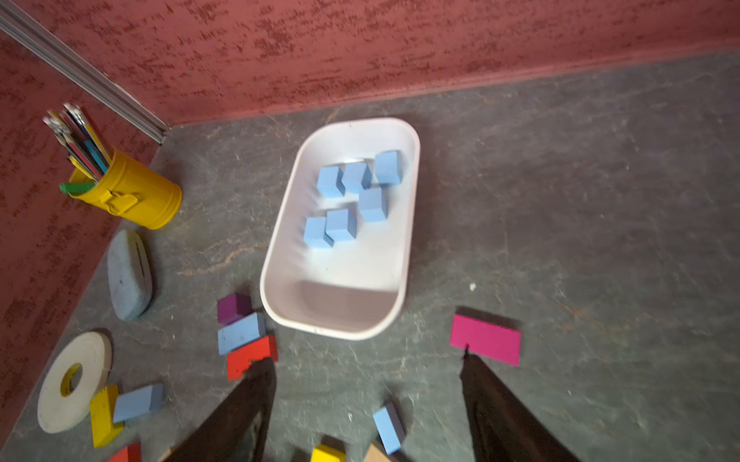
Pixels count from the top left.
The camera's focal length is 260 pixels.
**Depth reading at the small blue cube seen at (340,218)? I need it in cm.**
In camera coordinates, the small blue cube seen at (340,218) has a depth of 32.9 centimeters.

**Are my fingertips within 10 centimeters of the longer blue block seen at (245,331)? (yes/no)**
No.

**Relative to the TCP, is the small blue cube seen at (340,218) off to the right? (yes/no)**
No.

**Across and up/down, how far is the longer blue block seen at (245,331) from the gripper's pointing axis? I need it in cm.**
The in-plane displacement from the gripper axis to the longer blue block seen at (245,331) amounts to 15.4 centimeters left and 17.0 centimeters down.

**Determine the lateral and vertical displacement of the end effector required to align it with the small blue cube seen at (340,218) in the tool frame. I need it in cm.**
The in-plane displacement from the gripper axis to the small blue cube seen at (340,218) amounts to 3.4 centimeters left and 5.1 centimeters down.

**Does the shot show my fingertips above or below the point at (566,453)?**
The fingertips appear above the point at (566,453) in the shot.

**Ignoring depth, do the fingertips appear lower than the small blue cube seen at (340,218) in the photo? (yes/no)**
Yes.

